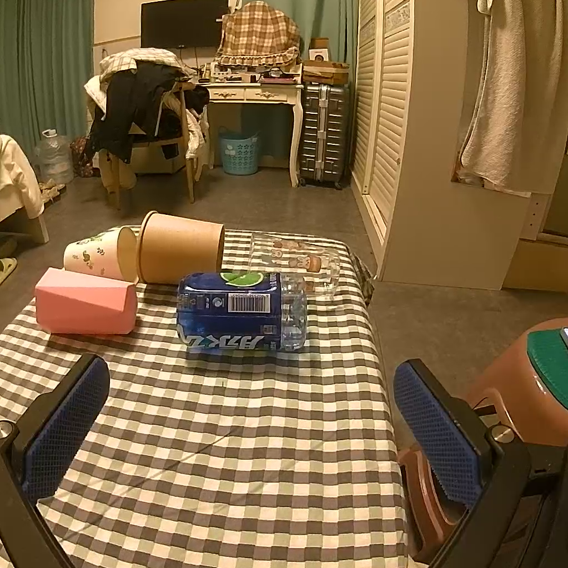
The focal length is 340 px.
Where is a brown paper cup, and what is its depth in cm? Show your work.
Position in the image: (174, 246)
Edge pixels: (137, 245), (222, 255)
Size in the image = sqrt((222 - 137)^2 + (255 - 245)^2) = 86 px
True size ≈ 9.4 cm
Depth = focal length * true size / size in the image = 340 * 9.4 / 86 = 37.2 cm
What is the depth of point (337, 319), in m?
0.350
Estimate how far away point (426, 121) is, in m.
0.991
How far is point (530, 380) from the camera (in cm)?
32.3
